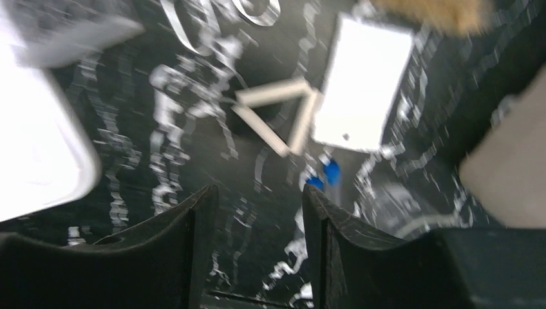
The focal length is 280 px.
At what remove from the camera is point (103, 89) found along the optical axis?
0.220 metres

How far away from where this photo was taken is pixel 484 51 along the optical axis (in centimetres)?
22.2

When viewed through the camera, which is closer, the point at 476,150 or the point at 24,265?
the point at 24,265

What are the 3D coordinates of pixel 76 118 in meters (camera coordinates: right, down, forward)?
(-0.162, -0.032, 0.228)

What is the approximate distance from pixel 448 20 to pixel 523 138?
0.347 ft

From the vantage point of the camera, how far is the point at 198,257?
0.093 metres

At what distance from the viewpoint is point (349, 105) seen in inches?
9.01

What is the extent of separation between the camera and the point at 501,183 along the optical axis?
20.6cm

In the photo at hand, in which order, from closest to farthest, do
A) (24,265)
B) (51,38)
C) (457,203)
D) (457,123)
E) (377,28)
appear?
(24,265), (51,38), (377,28), (457,123), (457,203)

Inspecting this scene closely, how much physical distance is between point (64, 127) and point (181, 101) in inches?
3.68

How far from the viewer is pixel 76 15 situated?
0.575 feet

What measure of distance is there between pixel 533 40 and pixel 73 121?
0.376 meters

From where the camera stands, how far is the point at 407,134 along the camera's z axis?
245 mm

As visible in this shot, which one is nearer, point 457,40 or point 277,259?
point 457,40

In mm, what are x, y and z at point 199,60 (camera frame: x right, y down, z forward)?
(-58, -75, 216)

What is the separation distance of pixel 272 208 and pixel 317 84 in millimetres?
121

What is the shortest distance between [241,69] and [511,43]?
21.7 centimetres

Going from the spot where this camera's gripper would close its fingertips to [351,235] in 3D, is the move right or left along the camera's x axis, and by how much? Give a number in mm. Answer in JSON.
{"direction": "right", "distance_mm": 30}

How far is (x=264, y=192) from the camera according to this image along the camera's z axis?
25.9 centimetres

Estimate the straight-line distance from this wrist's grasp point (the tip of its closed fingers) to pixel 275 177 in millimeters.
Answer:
106

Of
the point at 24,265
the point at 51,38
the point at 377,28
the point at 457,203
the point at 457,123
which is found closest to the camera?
the point at 24,265

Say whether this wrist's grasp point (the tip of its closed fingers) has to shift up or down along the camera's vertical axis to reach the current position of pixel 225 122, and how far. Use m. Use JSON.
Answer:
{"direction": "up", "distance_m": 0.047}

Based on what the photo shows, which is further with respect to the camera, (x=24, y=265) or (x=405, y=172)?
(x=405, y=172)

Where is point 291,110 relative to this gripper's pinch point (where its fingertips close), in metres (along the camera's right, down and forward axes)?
(0.023, -0.057, 0.083)

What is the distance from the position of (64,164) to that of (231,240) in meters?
0.159

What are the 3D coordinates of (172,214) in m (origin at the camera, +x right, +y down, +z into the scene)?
(-0.036, 0.020, 0.099)

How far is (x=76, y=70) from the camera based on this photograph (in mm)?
214
